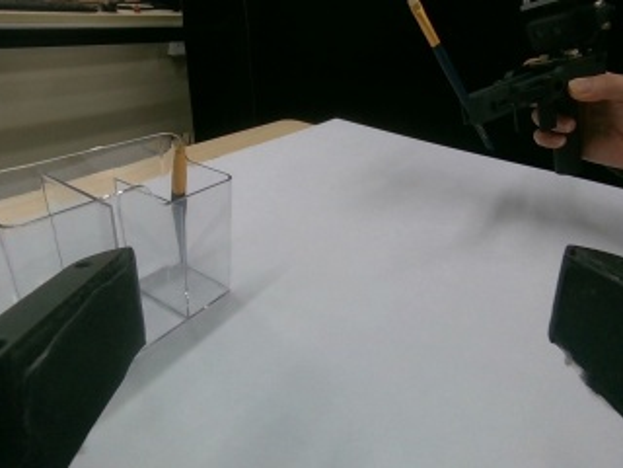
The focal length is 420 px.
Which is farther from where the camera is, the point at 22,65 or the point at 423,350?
the point at 22,65

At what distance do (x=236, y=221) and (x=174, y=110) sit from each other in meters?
1.694

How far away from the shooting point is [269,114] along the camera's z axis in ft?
5.596

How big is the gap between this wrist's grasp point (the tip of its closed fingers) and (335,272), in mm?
221

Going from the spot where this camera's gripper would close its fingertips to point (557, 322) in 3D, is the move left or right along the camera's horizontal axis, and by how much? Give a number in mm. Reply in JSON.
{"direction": "right", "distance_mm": 41}

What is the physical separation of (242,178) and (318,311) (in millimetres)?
236

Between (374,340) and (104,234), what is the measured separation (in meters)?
0.171

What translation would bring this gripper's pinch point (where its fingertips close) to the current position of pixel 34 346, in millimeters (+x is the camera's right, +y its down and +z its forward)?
(-45, 8, -57)

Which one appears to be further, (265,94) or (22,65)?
(265,94)

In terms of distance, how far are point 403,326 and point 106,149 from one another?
0.711 feet

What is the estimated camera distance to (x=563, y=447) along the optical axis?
21.5 centimetres

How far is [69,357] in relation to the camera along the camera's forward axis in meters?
0.063

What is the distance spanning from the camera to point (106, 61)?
1534 millimetres

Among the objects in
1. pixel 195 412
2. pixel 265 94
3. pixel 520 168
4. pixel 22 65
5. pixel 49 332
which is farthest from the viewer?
pixel 265 94

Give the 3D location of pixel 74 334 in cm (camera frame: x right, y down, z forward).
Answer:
(-3.7, 1.6, 6.5)

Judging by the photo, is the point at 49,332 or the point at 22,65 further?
the point at 22,65

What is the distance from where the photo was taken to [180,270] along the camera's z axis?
24.3cm

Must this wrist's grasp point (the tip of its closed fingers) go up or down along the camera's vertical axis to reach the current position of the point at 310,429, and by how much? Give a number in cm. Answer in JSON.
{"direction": "down", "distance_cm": 9.0}

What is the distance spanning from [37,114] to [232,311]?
58.09 inches

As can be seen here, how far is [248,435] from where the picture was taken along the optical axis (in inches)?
8.02

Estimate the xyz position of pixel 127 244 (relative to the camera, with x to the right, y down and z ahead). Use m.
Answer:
(-0.090, 0.005, 0.205)

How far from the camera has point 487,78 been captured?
1.198 m

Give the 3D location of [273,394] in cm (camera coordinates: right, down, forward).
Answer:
(-2.1, 8.6, 22.6)

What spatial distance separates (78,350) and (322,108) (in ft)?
5.161

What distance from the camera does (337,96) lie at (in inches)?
59.25

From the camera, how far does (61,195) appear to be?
0.685 ft

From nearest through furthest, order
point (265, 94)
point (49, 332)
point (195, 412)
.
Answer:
point (49, 332), point (195, 412), point (265, 94)
